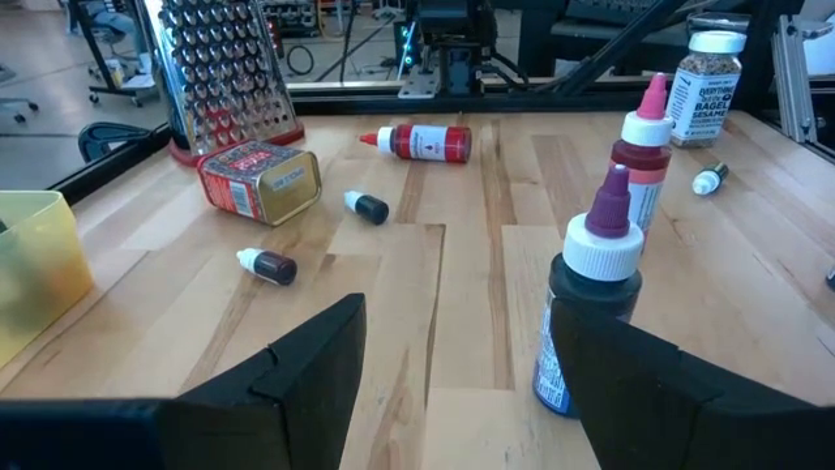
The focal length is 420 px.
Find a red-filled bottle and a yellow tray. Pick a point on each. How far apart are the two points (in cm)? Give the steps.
Red-filled bottle: pixel (642, 152), depth ≈ 25.7 cm
Yellow tray: pixel (45, 269), depth ≈ 25.9 cm
Offset across the image ≈ 37.5 cm
Depth offset = 25.9 − 25.7 = 0.2 cm
Straight-line distance = √(offset across the image² + depth offset²) = √(37.5² + 0.2²) = 37.5 cm
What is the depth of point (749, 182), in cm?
37.6
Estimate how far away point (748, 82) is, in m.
0.513
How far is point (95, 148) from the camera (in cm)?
48.7
